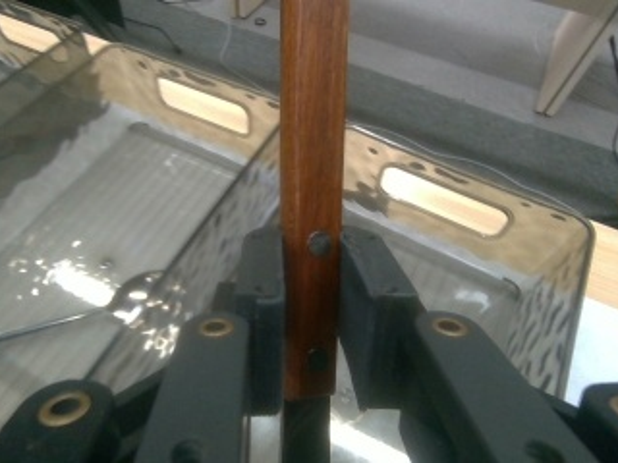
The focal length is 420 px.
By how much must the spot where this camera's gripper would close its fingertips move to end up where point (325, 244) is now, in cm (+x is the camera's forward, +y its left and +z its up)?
(-2.4, -0.5, 0.6)

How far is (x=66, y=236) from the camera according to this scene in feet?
0.944

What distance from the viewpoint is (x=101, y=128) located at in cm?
32.8

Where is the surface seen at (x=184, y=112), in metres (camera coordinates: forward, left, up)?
(0.330, 0.101, 0.096)

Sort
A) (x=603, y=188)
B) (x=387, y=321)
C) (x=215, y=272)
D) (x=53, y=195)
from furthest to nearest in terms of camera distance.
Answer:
(x=603, y=188) → (x=53, y=195) → (x=215, y=272) → (x=387, y=321)

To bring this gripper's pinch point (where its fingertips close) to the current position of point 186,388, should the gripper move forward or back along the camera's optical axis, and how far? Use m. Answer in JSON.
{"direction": "back", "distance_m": 0.059}

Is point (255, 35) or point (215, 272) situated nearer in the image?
point (215, 272)

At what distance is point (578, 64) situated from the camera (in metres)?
1.439

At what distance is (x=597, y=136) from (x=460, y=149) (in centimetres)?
44.3

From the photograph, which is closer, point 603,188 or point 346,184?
point 346,184

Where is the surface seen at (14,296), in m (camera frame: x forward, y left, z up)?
(0.258, 0.194, -0.043)

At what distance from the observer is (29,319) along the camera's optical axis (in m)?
0.251

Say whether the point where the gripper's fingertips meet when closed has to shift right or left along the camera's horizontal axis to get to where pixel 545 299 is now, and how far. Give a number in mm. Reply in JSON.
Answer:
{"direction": "right", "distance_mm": 136}

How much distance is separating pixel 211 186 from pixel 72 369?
162 mm

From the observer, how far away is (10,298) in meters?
0.257

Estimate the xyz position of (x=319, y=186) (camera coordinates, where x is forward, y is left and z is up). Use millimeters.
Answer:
(87, -2, 9)

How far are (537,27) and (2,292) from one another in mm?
2176

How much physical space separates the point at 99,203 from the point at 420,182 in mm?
234

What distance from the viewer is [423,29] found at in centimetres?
177.0

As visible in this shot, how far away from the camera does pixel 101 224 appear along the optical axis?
0.296m

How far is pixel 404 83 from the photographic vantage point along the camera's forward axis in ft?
5.105

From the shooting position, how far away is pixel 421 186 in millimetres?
281

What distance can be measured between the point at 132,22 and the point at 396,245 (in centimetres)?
178.4

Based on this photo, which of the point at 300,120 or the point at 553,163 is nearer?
the point at 300,120

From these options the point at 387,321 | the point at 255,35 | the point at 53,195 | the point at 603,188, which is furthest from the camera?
the point at 255,35

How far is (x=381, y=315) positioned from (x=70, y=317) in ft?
0.816

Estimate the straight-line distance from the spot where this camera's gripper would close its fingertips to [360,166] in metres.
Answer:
0.191
